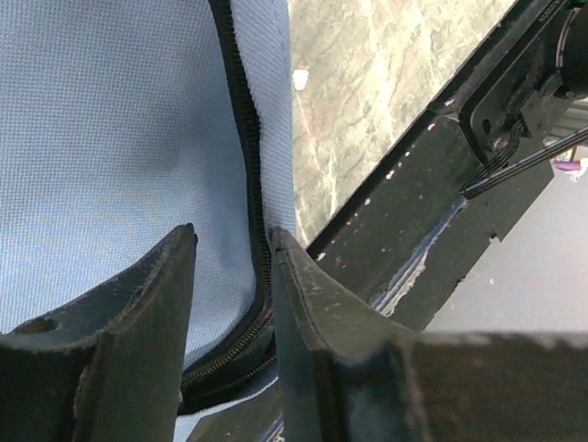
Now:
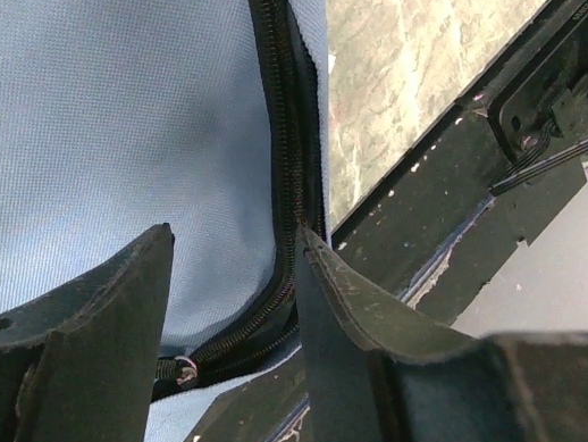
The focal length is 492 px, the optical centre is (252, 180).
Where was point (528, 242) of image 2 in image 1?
[500, 238]
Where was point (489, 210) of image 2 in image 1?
[463, 211]
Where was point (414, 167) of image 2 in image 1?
[389, 174]
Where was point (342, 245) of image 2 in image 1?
[321, 256]
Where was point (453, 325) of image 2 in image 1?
[426, 322]
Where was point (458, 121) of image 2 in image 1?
[430, 126]
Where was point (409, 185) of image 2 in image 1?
[384, 192]
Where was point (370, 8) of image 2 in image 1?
[342, 21]
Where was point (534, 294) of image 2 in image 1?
[506, 287]
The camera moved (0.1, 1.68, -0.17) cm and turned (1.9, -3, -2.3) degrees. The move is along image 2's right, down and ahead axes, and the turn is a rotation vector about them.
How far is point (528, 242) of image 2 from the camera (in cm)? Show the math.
Match in image 1: (500, 238)
Lens distortion: small
With the camera's turn undone = (500, 238) rotated by (-1.9, 3, 2.3) degrees = (532, 267)
Disparity in y = 267 - 242 = 25 px
Pixels from centre = 267 - 180 = 87 px
Depth = (focal length · move down - pixels from centre · move ahead) / disparity = (492 · 1.68 - 87 · (-0.17)) / 25 = (826.56 - (-14.79)) / 25 = 841.35 / 25 = 33.7 cm
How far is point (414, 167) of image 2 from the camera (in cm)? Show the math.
Match in image 1: (389, 174)
Lens distortion: small
With the camera's turn undone = (389, 174) rotated by (-1.9, 3, 2.3) degrees = (417, 196)
Disparity in y = 196 - 167 = 29 px
Pixels from centre = 196 - 180 = 16 px
Depth = (focal length · move down - pixels from centre · move ahead) / disparity = (492 · 1.68 - 16 · (-0.17)) / 29 = (826.56 - (-2.72)) / 29 = 829.28 / 29 = 28.6 cm
